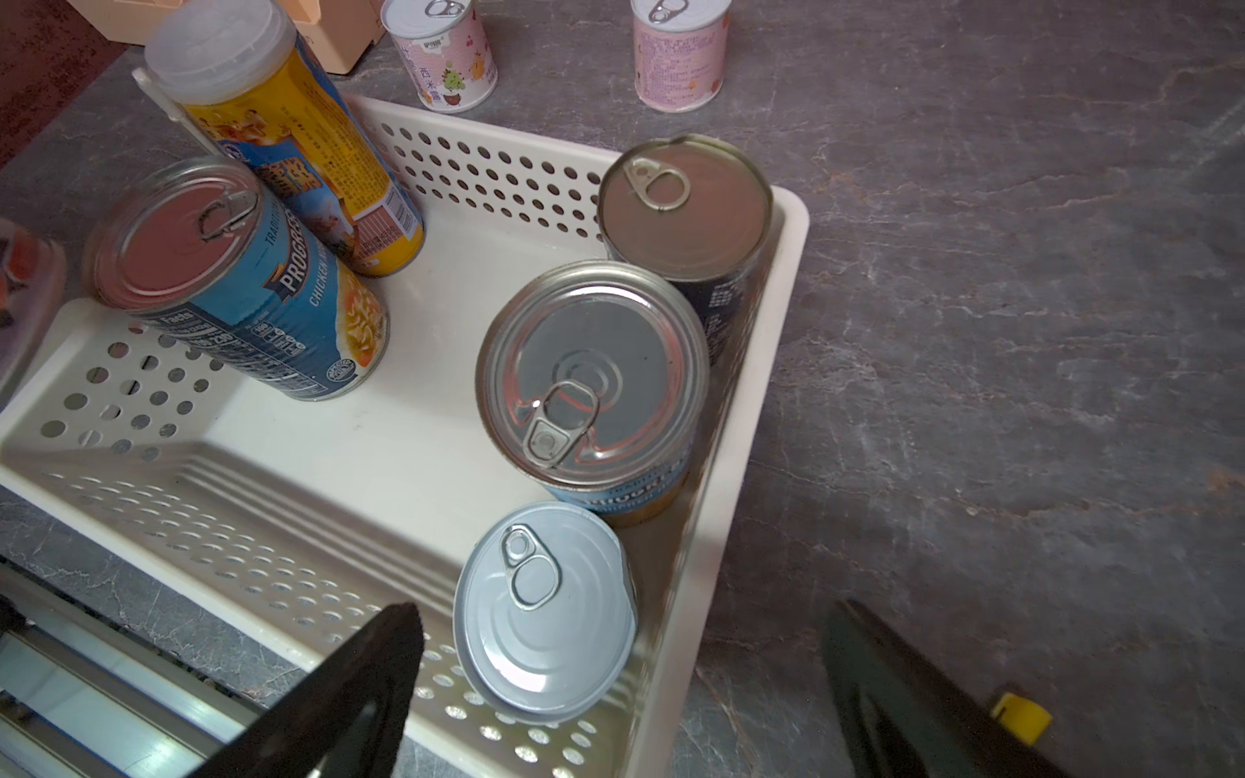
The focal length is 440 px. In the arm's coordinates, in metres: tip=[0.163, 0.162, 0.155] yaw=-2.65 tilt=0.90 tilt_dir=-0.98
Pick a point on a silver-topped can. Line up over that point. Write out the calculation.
Silver-topped can: at (594, 352)
Where the gripper would land: (642, 615)
Gap right in the picture: about -0.014 m
Gap up in the picture: about 0.084 m
Picture right, in the arm's axes = (cos(yaw), sin(yaw)) = (cos(-2.65), sin(-2.65)) = (-0.882, -0.472)
Picture up, in the arm's axes = (-sin(yaw), cos(yaw)) = (0.472, -0.882)
Move = gap right * picture right + gap up * picture up = -0.014 * (-0.882, -0.472) + 0.084 * (0.472, -0.882) = (0.052, -0.067) m
New position = tip + move = (0.163, 0.162) + (0.052, -0.067) = (0.215, 0.095) m
Length of the move = sqrt(0.052^2 + (-0.067)^2) = 0.085 m
Lined up before moving (within 0.02 m)? 0.085 >= 0.02, so no
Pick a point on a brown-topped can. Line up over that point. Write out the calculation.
Brown-topped can: at (201, 255)
Where the gripper would land: (642, 615)
Gap right in the picture: about -0.203 m
Gap up in the picture: about 0.139 m
Picture right, in the arm's axes = (cos(yaw), sin(yaw)) = (cos(-2.65), sin(-2.65)) = (-0.882, -0.472)
Picture up, in the arm's axes = (-sin(yaw), cos(yaw)) = (0.472, -0.882)
Move = gap right * picture right + gap up * picture up = -0.203 * (-0.882, -0.472) + 0.139 * (0.472, -0.882) = (0.245, -0.027) m
New position = tip + move = (0.163, 0.162) + (0.245, -0.027) = (0.408, 0.135) m
Length of the move = sqrt(0.245^2 + (-0.027)^2) = 0.246 m
Lined up before moving (within 0.02 m)? 0.246 >= 0.02, so no
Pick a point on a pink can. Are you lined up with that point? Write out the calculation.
Pink can: at (681, 28)
Where the gripper would land: (642, 615)
Gap right in the picture: about 0.033 m
Gap up in the picture: about 0.351 m
Picture right, in the arm's axes = (cos(yaw), sin(yaw)) = (cos(-2.65), sin(-2.65)) = (-0.882, -0.472)
Picture up, in the arm's axes = (-sin(yaw), cos(yaw)) = (0.472, -0.882)
Move = gap right * picture right + gap up * picture up = 0.033 * (-0.882, -0.472) + 0.351 * (0.472, -0.882) = (0.137, -0.325) m
New position = tip + move = (0.163, 0.162) + (0.137, -0.325) = (0.300, -0.163) m
Length of the move = sqrt(0.137^2 + (-0.325)^2) = 0.353 m
Lined up (within 0.02 m)? 0.353 >= 0.02, so no
